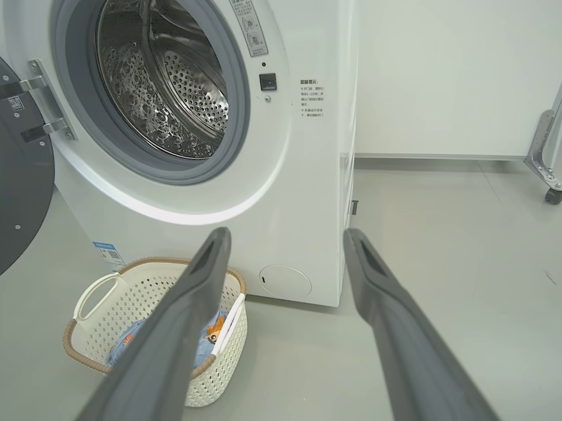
how far between the surface at (15, 365) and the surface at (380, 153)

About 115.6cm

Find which of the surface at (15, 365) and the surface at (552, 252) lies farther from the camera.

The surface at (552, 252)

Find the distance between the surface at (110, 237) and the camera.

About 61.7cm

So how far away from us is the surface at (302, 279) in this picture?

About 53.7cm

For my depth test, please say which of the surface at (242, 287) and the surface at (380, 153) is the farther object.

The surface at (380, 153)

How far is the surface at (470, 347) from me, looking through this camera?

About 49.1cm

Please estimate how far the surface at (242, 287) lies from the surface at (110, 237).

About 34.2cm

Compute the norm of the vector from the surface at (302, 279) to the surface at (470, 347).

About 32.0cm

